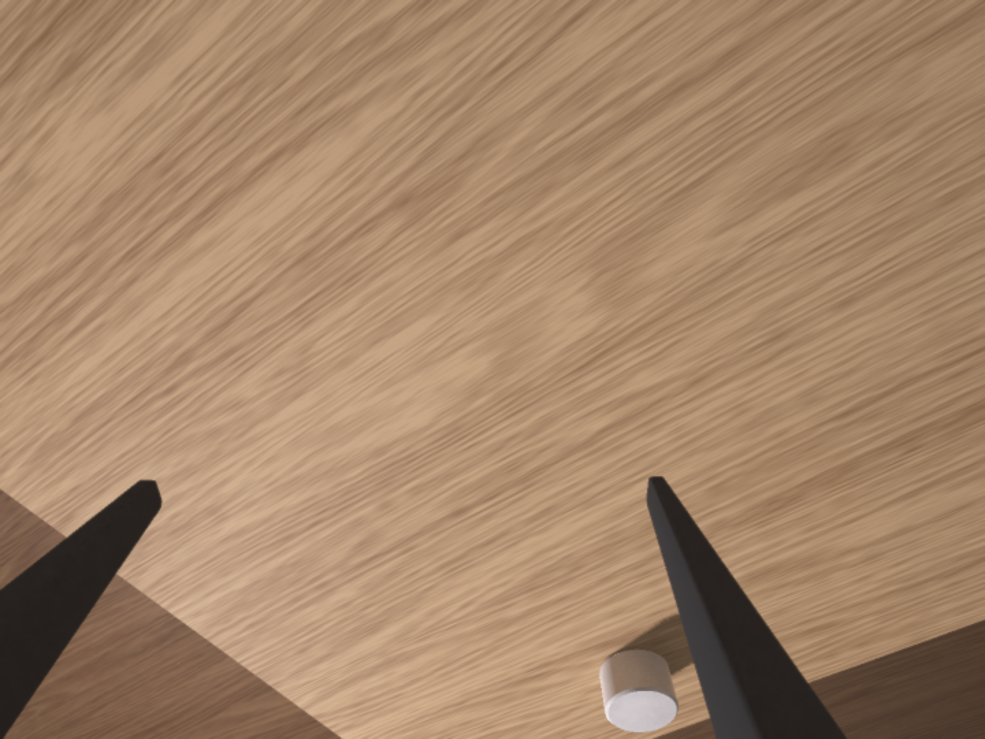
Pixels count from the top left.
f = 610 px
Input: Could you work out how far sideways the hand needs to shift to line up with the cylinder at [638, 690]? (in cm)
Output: Right 8.8 cm.
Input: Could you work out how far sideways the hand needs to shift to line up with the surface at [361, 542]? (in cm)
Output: Left 4.8 cm.
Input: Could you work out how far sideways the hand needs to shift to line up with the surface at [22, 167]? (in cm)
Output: Left 14.8 cm.
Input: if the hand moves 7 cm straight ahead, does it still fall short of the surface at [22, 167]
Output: Yes.
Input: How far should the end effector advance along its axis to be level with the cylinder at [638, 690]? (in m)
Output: 0.115 m.
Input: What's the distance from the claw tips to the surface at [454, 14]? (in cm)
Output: 15.1 cm.
